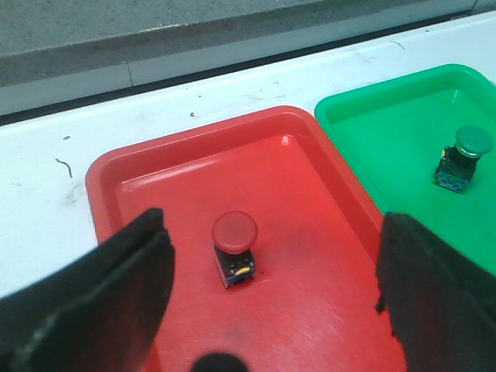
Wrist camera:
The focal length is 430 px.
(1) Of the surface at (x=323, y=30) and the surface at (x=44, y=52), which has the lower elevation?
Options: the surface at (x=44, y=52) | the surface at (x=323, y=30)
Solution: the surface at (x=323, y=30)
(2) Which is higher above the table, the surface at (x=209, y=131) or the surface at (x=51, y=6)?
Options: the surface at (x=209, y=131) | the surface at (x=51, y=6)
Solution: the surface at (x=51, y=6)
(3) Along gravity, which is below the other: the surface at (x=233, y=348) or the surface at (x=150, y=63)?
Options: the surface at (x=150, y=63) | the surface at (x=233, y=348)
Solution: the surface at (x=233, y=348)
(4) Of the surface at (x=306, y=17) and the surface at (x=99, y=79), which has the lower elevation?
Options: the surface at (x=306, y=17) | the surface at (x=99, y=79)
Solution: the surface at (x=99, y=79)
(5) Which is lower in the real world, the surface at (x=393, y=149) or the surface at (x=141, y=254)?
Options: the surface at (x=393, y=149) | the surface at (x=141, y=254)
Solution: the surface at (x=393, y=149)
